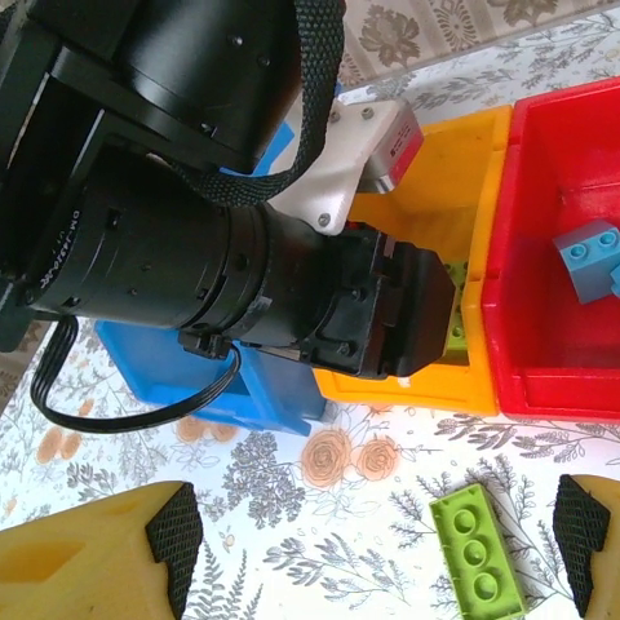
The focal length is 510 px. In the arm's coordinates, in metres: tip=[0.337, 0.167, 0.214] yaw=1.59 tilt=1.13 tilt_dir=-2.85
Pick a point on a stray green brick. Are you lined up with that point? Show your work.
Stray green brick: at (478, 556)
Spot straight below the gripper: (588, 596)
Error right in the picture: about -0.048 m
Error up in the picture: about 0.021 m
Picture right, in the arm's axes = (cos(yaw), sin(yaw)) = (cos(1.59), sin(1.59)) = (-0.019, 1.000)
Picture up, in the arm's axes = (-sin(yaw), cos(yaw)) = (-1.000, -0.019)
Move = error right * picture right + error up * picture up = -0.048 * (-0.019, 1.000) + 0.021 * (-1.000, -0.019) = (-0.020, -0.048) m
Target = tip + move = (0.337, 0.167) + (-0.020, -0.048) = (0.317, 0.119) m
Distance to move = sqrt((-0.020)^2 + (-0.048)^2) = 0.052 m
Lined up (within 0.02 m)? 0.052 >= 0.02, so no
